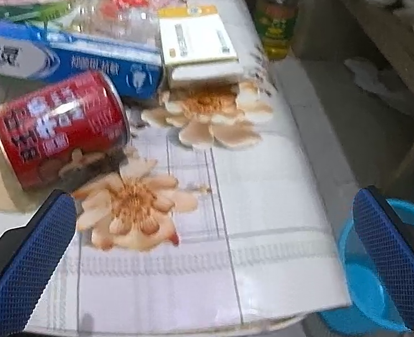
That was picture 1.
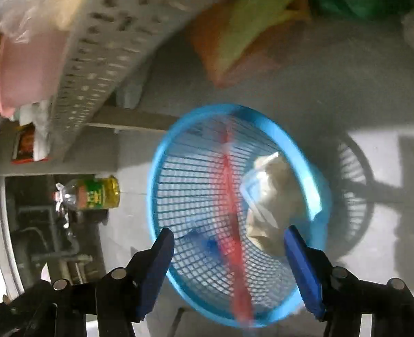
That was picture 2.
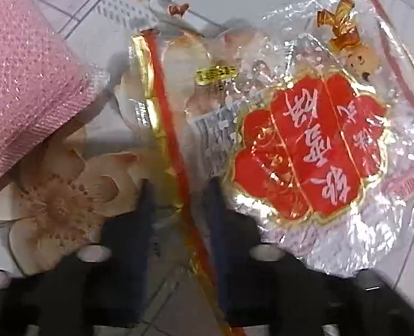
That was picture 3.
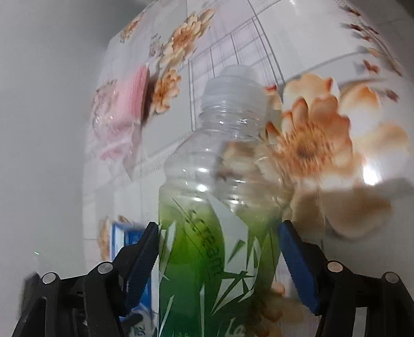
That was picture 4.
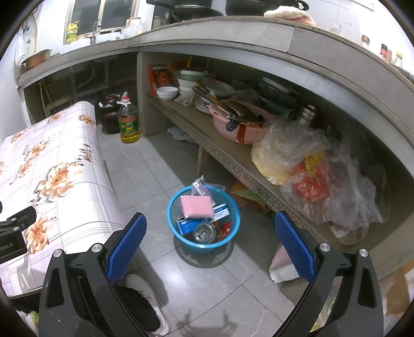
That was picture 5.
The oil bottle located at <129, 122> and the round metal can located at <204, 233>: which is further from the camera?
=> The oil bottle.
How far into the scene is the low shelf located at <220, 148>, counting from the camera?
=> 54.7 cm.
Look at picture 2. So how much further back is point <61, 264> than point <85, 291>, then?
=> 113.4 cm.
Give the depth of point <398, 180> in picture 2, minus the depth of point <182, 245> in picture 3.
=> 10.9 cm.
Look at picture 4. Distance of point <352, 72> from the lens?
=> 10.2 cm.
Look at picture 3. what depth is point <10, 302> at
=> 6.6 cm.
